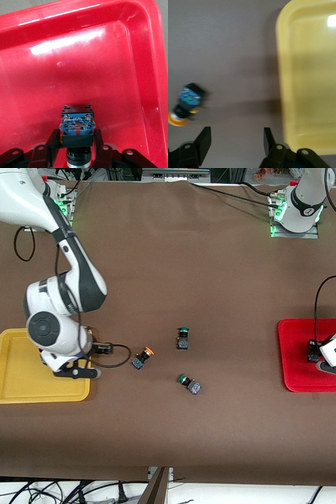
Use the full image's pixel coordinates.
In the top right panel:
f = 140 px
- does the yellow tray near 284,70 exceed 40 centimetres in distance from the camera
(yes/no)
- no
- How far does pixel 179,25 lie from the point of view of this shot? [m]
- Pixel 179,25 sits about 0.227 metres away.
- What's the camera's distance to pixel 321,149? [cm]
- Somewhere near 24.9 centimetres.
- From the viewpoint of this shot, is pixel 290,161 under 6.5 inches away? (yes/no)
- yes
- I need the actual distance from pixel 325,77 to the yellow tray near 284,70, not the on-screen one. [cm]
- Roughly 8.5 centimetres in a straight line.
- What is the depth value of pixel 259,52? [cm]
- 23.5 centimetres or so.
